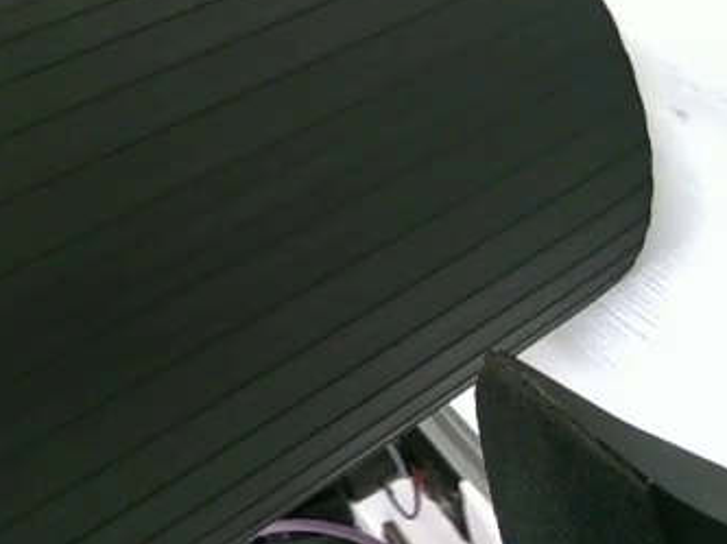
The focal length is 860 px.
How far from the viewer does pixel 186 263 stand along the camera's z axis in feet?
0.669

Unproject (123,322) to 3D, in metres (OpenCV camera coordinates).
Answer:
(-0.057, 0.012, 0.197)

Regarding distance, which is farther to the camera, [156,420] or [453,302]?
[453,302]

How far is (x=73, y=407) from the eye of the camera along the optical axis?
19.2 cm

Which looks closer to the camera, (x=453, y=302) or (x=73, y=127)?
(x=73, y=127)

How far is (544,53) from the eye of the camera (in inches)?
9.64

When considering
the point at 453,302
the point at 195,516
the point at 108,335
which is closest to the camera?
the point at 108,335

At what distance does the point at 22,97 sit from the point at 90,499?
0.321 feet

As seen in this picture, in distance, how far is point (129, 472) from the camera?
0.661 ft

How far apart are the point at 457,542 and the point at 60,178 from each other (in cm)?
60.2

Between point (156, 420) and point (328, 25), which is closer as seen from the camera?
point (156, 420)

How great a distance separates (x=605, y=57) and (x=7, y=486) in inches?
7.69

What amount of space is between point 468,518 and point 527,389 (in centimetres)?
55.9

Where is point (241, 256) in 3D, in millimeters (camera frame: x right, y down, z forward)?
(-31, -4, 210)

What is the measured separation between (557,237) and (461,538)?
50.4cm

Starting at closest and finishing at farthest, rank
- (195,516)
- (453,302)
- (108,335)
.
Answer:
(108,335), (195,516), (453,302)

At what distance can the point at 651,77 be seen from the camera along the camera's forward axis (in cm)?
24.9

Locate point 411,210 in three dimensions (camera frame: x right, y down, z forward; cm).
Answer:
(1.2, -1.6, 22.9)

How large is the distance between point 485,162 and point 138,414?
114mm

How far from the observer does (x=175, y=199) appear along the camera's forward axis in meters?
0.204

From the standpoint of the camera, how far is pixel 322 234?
0.219 meters

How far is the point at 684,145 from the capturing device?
0.824ft

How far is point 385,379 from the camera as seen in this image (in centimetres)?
23.9
